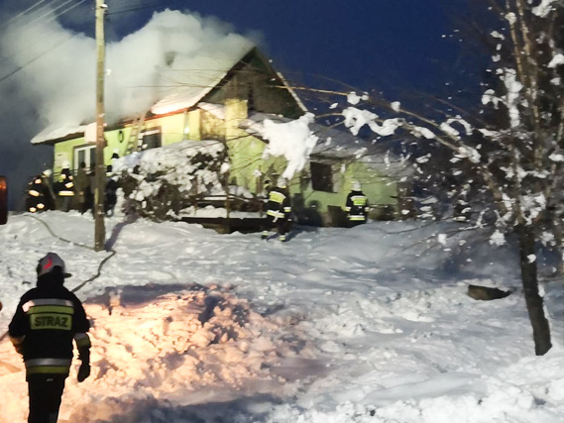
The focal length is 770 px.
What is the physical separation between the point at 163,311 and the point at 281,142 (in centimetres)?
568

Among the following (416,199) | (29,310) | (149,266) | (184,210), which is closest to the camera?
(29,310)

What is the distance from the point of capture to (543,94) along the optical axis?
7.72 metres

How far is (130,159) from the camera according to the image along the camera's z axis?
72.5ft

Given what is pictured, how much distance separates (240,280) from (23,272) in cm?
423

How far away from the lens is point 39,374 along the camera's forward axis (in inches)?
229

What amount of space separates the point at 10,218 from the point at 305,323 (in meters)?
13.1

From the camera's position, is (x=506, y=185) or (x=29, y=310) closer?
(x=29, y=310)

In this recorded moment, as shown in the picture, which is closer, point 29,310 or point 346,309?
point 29,310

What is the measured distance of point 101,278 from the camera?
15.3 meters

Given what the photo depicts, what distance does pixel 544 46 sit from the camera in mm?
8034

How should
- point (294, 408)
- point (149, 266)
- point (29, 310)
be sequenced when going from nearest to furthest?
1. point (29, 310)
2. point (294, 408)
3. point (149, 266)

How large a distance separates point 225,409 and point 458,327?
15.9ft

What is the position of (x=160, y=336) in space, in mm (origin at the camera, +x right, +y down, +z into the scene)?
(-1640, 1680, 10374)

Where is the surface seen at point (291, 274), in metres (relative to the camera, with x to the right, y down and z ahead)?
(0.20, 1.31, 15.98)

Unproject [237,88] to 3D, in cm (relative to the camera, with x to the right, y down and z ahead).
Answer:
(-69, -190, 1196)

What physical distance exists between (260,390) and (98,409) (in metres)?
1.80

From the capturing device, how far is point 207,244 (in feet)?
62.2

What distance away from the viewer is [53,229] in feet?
67.2

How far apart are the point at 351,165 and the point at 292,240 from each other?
38.6 ft

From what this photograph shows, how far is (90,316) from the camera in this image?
11703 millimetres

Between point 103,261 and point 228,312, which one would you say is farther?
point 103,261

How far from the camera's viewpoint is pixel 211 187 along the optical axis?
71.7 feet
